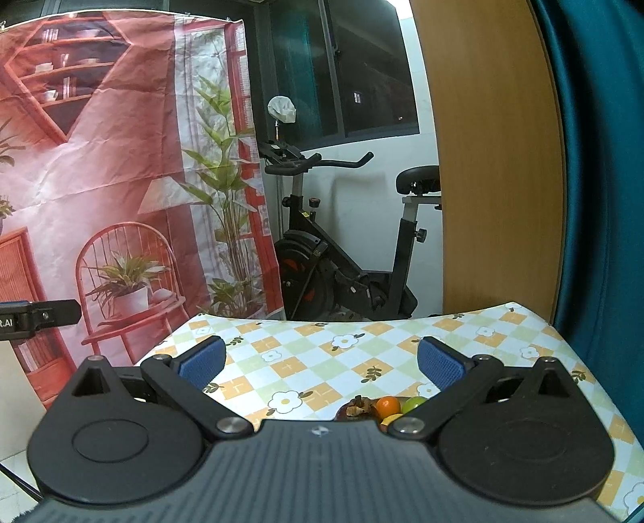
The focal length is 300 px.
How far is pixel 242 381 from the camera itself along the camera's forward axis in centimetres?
51.7

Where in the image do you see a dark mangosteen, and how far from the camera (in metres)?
[356,408], 0.340 metres

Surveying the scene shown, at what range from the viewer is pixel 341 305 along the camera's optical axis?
1415 millimetres

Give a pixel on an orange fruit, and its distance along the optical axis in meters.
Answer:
(389, 405), 0.366 meters

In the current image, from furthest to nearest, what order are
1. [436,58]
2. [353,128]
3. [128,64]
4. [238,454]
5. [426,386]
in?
[353,128] > [128,64] > [436,58] > [426,386] > [238,454]

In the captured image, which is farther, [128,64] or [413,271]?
[413,271]

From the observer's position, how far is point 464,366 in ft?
0.278

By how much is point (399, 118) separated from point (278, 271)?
966 millimetres

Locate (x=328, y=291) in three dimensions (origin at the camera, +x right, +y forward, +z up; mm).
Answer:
(51, 1441, -128)

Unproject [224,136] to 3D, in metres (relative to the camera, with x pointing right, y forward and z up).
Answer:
(-0.399, 1.156, 0.547)

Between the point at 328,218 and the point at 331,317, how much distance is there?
21.85 inches

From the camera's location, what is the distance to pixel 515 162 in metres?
0.551

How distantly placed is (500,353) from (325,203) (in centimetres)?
131.7

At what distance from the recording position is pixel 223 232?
121.5 centimetres

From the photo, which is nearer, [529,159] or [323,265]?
[529,159]

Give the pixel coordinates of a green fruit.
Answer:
(415, 403)

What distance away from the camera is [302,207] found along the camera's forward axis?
4.676ft

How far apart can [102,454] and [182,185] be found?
1168mm

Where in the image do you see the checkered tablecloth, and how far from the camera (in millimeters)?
[322, 362], 552 millimeters

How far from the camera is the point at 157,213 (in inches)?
38.54

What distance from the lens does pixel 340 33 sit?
1.358 m
